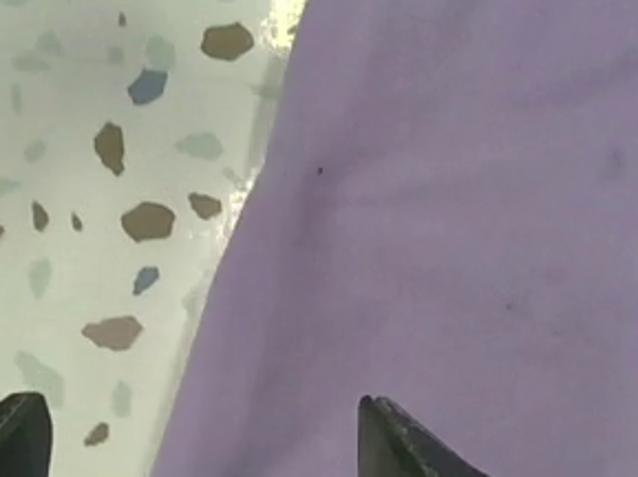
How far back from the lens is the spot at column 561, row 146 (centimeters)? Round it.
30 cm
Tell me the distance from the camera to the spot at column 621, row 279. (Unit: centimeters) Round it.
30 cm
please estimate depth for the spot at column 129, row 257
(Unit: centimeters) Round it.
30 cm
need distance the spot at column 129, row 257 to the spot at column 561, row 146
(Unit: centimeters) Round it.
15 cm
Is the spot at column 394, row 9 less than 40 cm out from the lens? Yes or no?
yes
